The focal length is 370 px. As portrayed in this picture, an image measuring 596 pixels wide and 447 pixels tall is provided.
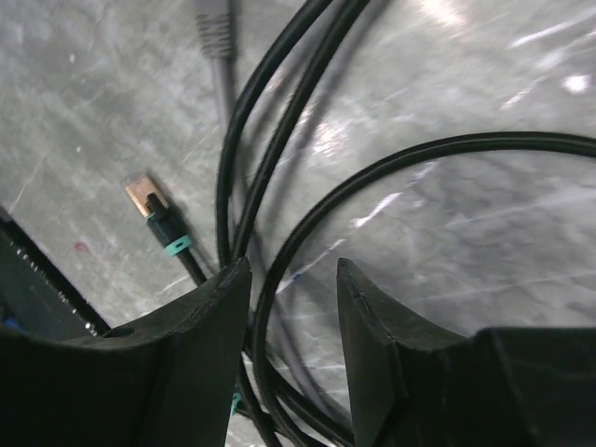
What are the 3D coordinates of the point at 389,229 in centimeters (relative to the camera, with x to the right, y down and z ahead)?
(3.4, 0.3, 14.7)

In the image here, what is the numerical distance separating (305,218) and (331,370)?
0.080 meters

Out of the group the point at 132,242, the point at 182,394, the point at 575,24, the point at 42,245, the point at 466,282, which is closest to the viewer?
the point at 182,394

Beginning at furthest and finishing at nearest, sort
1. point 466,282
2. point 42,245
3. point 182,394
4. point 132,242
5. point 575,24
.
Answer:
point 42,245, point 132,242, point 466,282, point 575,24, point 182,394

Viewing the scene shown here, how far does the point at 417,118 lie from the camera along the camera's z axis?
0.131 meters

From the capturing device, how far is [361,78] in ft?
0.437

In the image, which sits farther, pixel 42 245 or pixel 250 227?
pixel 42 245

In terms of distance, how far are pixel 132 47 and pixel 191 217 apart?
0.080 m

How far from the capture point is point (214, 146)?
163mm

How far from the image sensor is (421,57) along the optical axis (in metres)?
0.125

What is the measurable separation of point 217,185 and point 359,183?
0.061m

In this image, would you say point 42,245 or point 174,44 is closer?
point 174,44

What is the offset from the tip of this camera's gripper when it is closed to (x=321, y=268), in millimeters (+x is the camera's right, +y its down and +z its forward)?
(13, 2, 14)

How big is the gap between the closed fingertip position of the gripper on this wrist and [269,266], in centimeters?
2.6

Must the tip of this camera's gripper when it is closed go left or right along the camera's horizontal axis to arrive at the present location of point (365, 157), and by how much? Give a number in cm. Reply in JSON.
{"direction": "right", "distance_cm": 2.9}

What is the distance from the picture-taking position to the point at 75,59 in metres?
0.174

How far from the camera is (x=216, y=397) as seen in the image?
0.094 meters

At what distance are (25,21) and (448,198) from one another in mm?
214

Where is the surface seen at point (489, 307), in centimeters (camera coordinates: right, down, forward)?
(7.2, 3.4, 14.3)

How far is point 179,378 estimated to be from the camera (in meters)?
0.068

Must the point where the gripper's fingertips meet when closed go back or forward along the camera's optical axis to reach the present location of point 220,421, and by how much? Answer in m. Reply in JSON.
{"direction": "back", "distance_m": 0.051}

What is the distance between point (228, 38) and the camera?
0.145m

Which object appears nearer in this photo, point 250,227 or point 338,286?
point 338,286

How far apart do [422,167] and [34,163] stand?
210mm

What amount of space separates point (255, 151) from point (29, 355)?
128 millimetres

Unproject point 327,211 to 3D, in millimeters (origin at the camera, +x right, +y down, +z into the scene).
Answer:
(9, -4, 151)

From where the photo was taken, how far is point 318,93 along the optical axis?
140mm
